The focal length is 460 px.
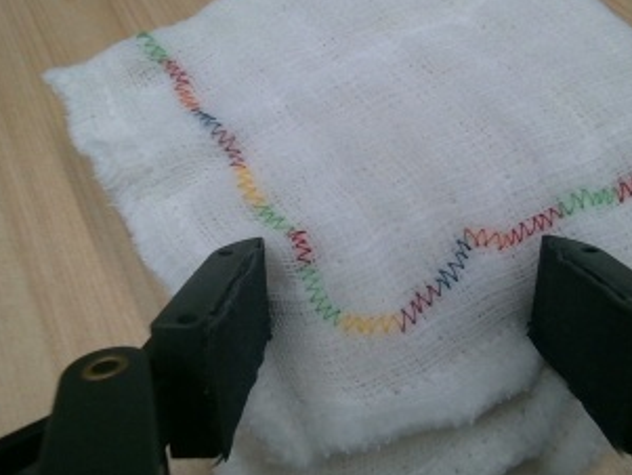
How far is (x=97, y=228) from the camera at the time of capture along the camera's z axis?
132mm

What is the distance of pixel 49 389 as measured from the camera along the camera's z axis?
4.48 inches

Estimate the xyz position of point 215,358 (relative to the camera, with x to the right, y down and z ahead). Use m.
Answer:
(-0.014, 0.017, 0.068)

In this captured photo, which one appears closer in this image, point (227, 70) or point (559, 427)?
point (559, 427)

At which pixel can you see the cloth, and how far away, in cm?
[423,120], 11.0 cm

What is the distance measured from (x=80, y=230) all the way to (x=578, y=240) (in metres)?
0.127

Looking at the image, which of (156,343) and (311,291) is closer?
(156,343)

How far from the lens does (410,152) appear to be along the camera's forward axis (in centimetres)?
10.5

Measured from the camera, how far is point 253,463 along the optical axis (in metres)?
0.085

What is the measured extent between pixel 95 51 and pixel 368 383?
14.6cm

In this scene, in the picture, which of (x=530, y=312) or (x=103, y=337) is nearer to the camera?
(x=530, y=312)

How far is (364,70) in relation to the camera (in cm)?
12.3

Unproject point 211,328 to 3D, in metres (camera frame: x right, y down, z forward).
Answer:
(-0.015, 0.013, 0.067)

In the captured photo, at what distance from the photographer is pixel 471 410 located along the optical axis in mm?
83

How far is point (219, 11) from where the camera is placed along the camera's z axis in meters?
0.149

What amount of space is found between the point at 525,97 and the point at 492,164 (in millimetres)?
26

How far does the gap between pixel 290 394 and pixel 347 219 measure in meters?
0.037

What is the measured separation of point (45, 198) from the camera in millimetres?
138
